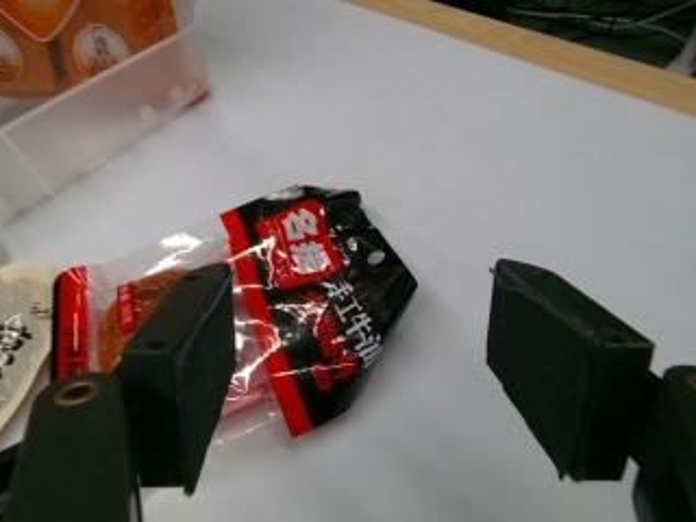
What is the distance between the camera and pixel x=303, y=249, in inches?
approx. 8.4 inches
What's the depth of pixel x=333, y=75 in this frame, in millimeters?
approx. 332 millimeters
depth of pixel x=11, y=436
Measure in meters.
approx. 0.184 meters
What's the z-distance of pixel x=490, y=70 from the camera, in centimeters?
approx. 32.3 centimeters
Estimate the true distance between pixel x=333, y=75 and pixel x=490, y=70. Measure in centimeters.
approx. 10.6 centimeters
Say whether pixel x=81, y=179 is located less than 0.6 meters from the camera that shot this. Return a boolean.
true
